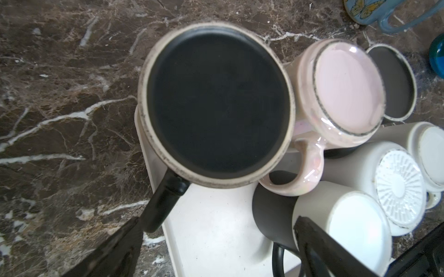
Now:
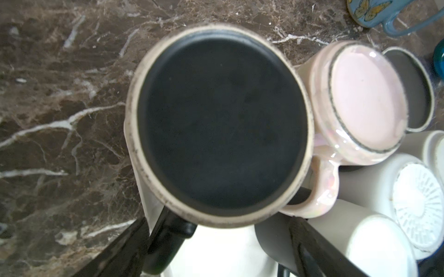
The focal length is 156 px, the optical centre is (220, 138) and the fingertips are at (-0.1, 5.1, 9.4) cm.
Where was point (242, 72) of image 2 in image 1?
[237, 64]
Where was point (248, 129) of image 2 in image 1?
[240, 113]
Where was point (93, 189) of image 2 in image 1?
[108, 173]
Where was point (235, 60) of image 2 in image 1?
[232, 53]
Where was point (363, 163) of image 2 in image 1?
[345, 145]
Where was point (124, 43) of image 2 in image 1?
[133, 42]
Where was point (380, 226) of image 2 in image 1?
[359, 201]
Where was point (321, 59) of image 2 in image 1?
[307, 55]
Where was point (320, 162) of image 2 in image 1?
[307, 146]
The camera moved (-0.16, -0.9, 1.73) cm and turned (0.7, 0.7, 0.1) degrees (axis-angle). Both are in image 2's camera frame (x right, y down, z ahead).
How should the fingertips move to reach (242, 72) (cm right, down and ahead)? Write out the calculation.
In image 1: (237, 64)
Lens distortion: small
With the camera's turn undone = (237, 64) rotated by (-0.7, -0.7, -0.1) degrees = (235, 66)
Parallax in x = 235 − 242 = -7 px, too small to triangulate
Depth by eye ≈ 8.7 cm
Right of the camera ≈ 1.3 cm
Down from the camera ≈ -3.5 cm
From the fingertips = (right, down, depth) − fingertips = (1.3, -3.5, 8.7) − (-0.1, 5.1, 9.4) = (1.4, -8.6, -0.7) cm
Between the fingers? no
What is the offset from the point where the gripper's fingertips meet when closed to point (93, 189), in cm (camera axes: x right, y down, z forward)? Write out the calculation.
In image 1: (108, 173)
Lens distortion: small
With the camera's turn undone = (108, 173) rotated by (-0.7, -0.7, -0.1) degrees = (105, 176)
Parallax in y = 176 − 189 = -13 px
Pixels from centre = 176 − 138 = 38 px
Depth = (focal length × move down − pixels from centre × move ahead) ÷ parallax = (156 × (-0.9) − 38 × 1.73) ÷ (-13) = (-140.4 − 65.74) ÷ (-13) = -206.14 ÷ (-13) = 15.9 cm
Right of the camera ≈ -13.0 cm
Down from the camera ≈ 4.8 cm
From the fingertips = (right, down, depth) − fingertips = (-13.0, 4.8, 15.9) − (-0.1, 5.1, 9.4) = (-12.9, -0.3, 6.5) cm
Between the fingers? no
